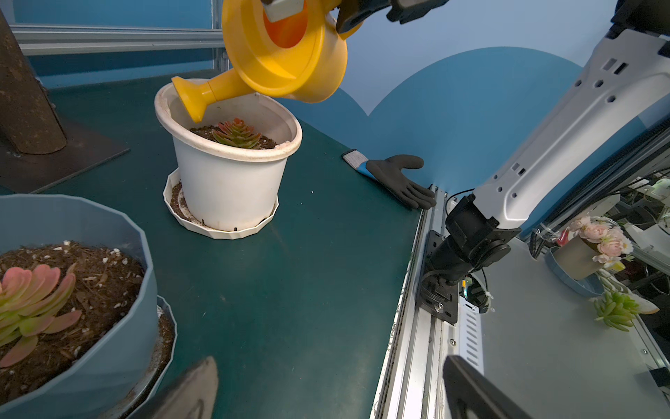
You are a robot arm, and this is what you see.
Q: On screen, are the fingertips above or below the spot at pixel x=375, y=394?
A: In the image, the fingertips are above the spot at pixel x=375, y=394.
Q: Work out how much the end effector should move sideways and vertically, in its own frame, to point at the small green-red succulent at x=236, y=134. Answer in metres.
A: The alignment correction needed for the small green-red succulent at x=236, y=134 in the end effector's frame is 0.120 m left and 0.052 m up.
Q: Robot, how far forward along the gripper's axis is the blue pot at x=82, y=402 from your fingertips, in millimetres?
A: About 15 mm.
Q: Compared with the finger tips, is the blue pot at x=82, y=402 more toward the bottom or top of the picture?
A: The blue pot at x=82, y=402 is nearer the bottom of the picture than the finger tips.
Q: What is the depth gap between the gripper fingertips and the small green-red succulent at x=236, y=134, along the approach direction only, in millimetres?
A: Looks like 254 mm.
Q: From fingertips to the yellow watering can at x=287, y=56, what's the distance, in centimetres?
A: I estimate 22.0 cm.
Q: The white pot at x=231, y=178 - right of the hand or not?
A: no
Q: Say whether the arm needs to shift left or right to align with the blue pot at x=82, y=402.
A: Left, judging by the image.
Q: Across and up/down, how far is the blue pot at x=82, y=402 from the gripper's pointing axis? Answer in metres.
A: The in-plane displacement from the gripper axis to the blue pot at x=82, y=402 amounts to 0.143 m left and 0.056 m down.
